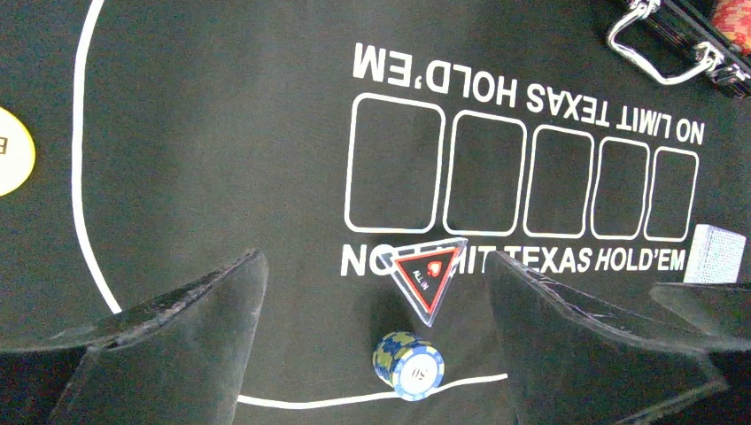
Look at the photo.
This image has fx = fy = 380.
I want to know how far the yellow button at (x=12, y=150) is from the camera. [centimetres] About 18.9 cm.
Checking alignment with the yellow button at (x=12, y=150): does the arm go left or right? Left.
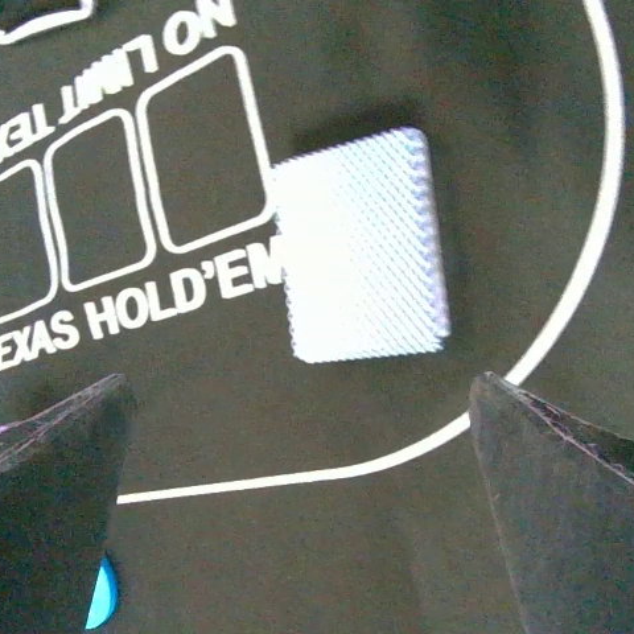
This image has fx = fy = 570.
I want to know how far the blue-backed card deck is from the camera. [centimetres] About 24.2 cm.
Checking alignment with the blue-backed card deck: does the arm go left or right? Right.
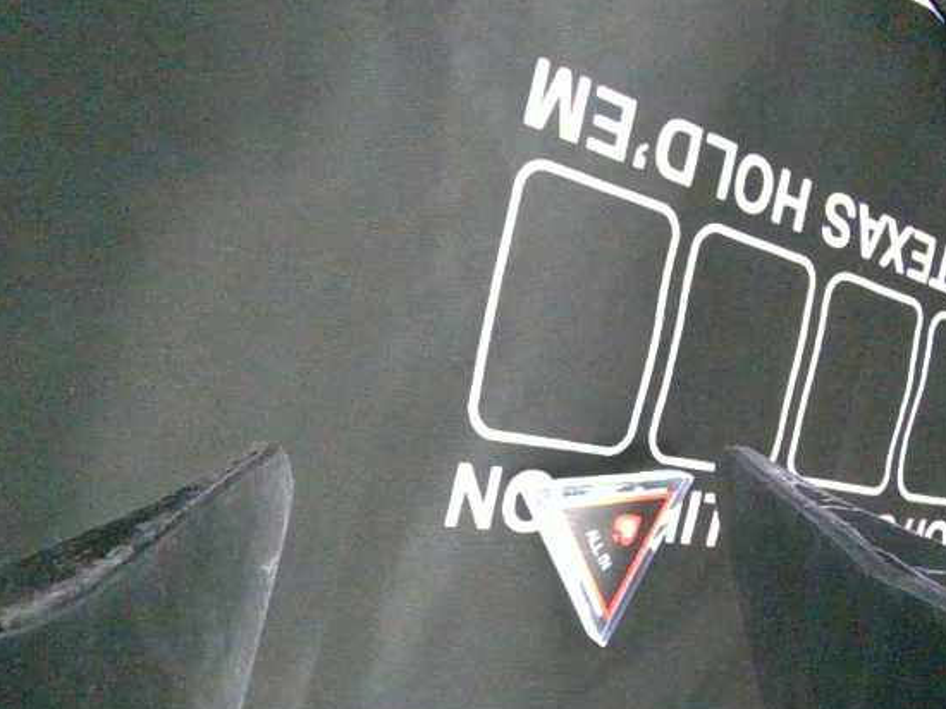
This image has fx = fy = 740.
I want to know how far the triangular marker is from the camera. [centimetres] About 26.8 cm.
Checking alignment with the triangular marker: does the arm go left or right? Right.
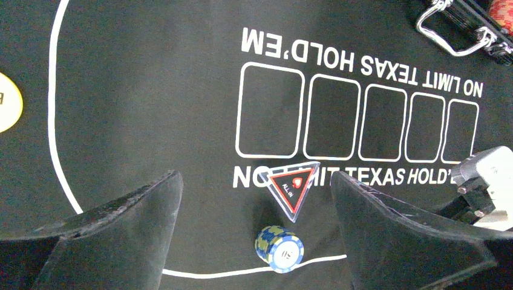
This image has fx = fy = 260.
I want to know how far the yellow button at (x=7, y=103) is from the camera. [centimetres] About 18.7 cm.
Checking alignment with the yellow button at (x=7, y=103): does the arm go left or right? Left.
